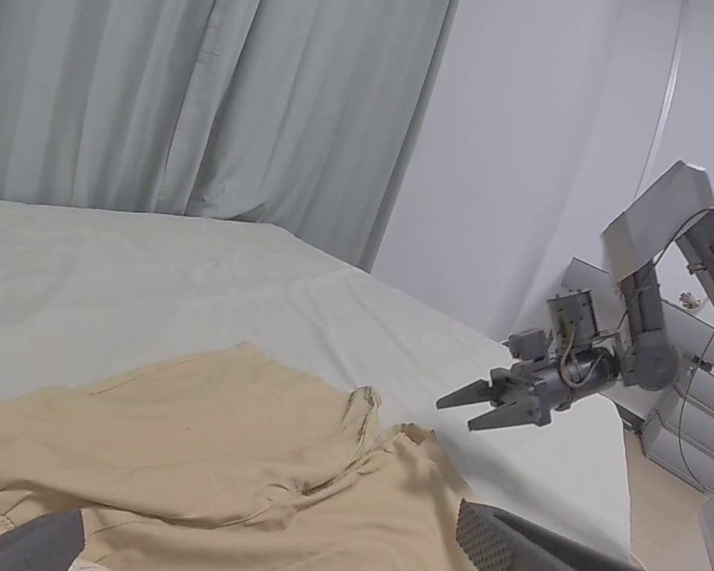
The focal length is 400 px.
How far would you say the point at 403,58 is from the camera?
1.93 m

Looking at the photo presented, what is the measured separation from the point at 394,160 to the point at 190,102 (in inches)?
49.42

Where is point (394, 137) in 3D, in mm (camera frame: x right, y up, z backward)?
(218, 783, -2131)

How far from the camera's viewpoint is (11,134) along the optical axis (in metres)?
0.78

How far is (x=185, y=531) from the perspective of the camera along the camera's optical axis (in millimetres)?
226

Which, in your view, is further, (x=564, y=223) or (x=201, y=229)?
(x=564, y=223)

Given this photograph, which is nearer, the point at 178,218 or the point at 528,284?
the point at 178,218

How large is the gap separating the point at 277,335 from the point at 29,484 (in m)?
0.50

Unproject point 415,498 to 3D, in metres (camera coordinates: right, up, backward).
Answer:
(0.072, -0.228, -0.412)

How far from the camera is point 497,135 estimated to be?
86.37 inches

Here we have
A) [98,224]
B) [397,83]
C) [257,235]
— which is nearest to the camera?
[98,224]

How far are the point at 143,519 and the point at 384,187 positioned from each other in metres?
2.15

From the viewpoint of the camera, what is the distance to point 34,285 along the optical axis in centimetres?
49.5

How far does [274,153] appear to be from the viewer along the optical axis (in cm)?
156.9

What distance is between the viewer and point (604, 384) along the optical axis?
0.42 m

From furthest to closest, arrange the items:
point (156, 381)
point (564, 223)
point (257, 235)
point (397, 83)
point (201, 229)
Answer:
point (564, 223) > point (397, 83) > point (257, 235) > point (201, 229) > point (156, 381)

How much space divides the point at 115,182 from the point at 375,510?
1.22 meters

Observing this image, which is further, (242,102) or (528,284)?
(528,284)

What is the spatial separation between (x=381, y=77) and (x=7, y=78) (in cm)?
158.2

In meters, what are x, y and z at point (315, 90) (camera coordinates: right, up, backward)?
(-0.144, 0.797, -1.568)

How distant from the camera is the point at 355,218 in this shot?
2.17 meters

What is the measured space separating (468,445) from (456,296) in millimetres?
1859

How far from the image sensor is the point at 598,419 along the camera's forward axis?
913mm
